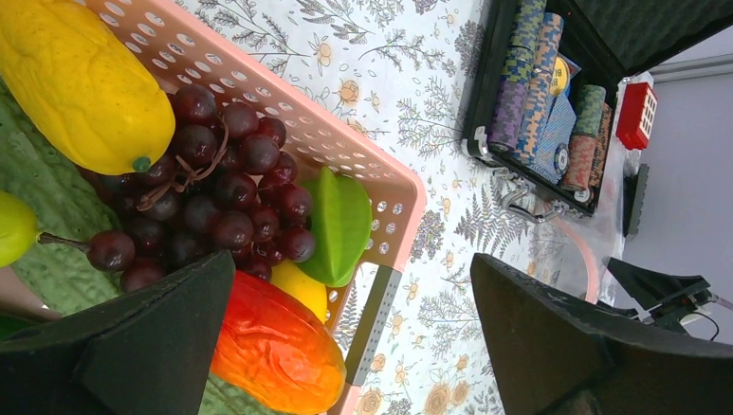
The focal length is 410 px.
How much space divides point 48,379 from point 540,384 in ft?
0.316

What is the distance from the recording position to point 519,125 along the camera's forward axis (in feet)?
1.401

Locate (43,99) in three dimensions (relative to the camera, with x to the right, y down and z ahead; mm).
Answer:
(-119, -40, 145)

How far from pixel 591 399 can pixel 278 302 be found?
0.491 feet

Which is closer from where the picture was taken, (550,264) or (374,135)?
(374,135)

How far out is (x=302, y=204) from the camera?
23.7cm

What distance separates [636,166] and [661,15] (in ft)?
1.130

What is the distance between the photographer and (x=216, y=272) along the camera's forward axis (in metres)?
0.132

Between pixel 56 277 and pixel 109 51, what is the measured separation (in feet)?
0.346

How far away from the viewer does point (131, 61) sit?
15.9 cm

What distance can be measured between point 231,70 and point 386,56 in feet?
0.634

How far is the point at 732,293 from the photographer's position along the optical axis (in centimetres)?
69.8

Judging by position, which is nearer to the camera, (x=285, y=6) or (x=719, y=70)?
(x=285, y=6)

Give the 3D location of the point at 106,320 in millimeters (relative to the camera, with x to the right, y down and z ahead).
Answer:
(-53, 23, 81)

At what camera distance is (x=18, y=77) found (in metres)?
0.152

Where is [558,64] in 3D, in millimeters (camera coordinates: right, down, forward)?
(239, -177, 510)

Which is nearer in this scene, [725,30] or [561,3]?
[561,3]

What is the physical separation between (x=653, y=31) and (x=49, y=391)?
702 mm

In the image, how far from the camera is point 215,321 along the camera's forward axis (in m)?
0.131

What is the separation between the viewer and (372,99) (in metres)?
0.359

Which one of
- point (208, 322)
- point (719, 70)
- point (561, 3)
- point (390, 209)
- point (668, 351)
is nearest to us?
point (668, 351)

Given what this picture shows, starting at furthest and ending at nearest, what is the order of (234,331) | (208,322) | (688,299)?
(688,299)
(234,331)
(208,322)

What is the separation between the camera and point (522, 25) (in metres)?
0.431
